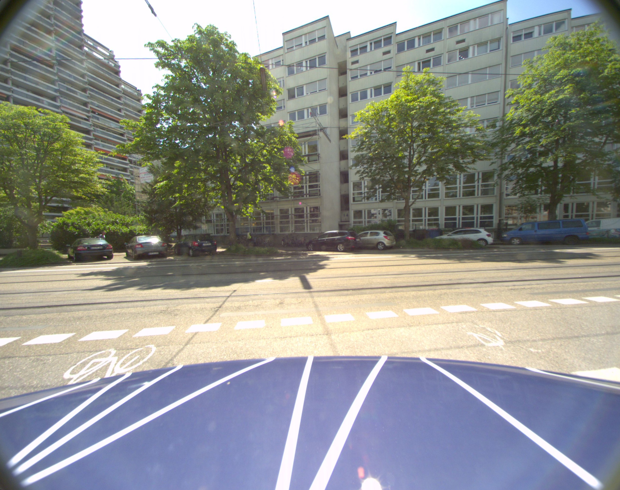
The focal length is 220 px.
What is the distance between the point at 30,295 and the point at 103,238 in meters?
13.9

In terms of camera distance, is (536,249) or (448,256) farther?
(536,249)

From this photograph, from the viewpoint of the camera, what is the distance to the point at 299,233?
24.2 meters

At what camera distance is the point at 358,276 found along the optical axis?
284 inches

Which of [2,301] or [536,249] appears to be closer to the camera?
[2,301]

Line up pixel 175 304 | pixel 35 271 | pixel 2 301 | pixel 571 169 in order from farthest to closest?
pixel 571 169
pixel 35 271
pixel 2 301
pixel 175 304

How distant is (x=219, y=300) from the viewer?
509cm

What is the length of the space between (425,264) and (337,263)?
3.83m

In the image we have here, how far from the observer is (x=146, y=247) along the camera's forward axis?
1318cm

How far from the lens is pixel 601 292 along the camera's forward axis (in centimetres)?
492

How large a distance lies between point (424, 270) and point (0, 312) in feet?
37.6

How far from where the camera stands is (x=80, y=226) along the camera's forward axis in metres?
18.9

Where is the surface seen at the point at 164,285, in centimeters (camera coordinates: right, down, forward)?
(-450, 117, 668)

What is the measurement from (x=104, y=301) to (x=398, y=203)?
2915 cm

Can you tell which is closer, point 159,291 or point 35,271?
point 159,291

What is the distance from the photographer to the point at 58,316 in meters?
4.33

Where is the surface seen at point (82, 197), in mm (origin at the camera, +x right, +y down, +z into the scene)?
(-16366, -3561, 15575)

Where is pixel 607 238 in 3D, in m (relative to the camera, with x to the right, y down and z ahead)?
(23.95, -0.75, 17.61)

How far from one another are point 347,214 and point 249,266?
71.8ft

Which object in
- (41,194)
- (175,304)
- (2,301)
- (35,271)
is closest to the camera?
(175,304)

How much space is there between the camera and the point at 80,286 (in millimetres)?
7018

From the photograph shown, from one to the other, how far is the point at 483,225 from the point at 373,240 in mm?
18433

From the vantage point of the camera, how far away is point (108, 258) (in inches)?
562
